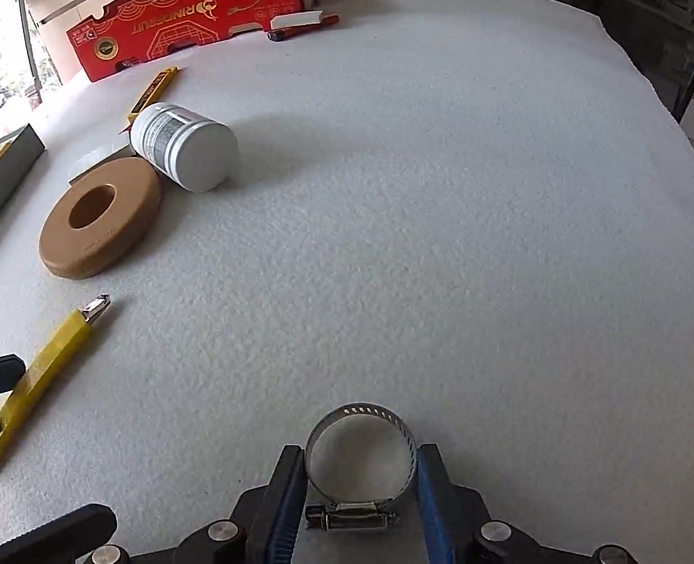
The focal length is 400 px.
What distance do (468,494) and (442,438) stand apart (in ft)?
0.119

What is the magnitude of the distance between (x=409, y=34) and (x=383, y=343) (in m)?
0.322

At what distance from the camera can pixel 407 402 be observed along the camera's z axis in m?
0.130

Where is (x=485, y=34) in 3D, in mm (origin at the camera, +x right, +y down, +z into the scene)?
(131, -255, 324)

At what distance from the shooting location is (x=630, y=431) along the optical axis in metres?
0.113

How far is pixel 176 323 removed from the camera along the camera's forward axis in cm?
15.9

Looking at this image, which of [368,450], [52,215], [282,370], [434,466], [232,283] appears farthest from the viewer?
[52,215]

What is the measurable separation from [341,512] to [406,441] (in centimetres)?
3.2

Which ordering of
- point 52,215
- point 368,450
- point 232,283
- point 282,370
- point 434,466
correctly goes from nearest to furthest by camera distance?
point 434,466 < point 368,450 < point 282,370 < point 232,283 < point 52,215

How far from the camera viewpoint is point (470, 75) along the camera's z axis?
26.5 cm

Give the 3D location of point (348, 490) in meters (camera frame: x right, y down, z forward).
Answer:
(0.000, 0.065, 0.111)

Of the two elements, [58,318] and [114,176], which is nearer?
[58,318]

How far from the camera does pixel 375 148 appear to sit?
0.212 metres

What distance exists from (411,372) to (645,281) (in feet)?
0.415

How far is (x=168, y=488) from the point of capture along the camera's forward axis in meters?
0.118

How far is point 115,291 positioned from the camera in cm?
17.4

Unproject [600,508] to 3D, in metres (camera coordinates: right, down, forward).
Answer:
(0.089, 0.074, 0.099)

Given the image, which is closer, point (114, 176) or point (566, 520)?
point (566, 520)

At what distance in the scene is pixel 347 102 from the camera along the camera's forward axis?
246mm

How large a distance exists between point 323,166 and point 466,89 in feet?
0.429

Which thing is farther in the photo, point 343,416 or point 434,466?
point 343,416

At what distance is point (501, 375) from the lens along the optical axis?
0.132 meters

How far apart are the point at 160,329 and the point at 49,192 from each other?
20.5cm
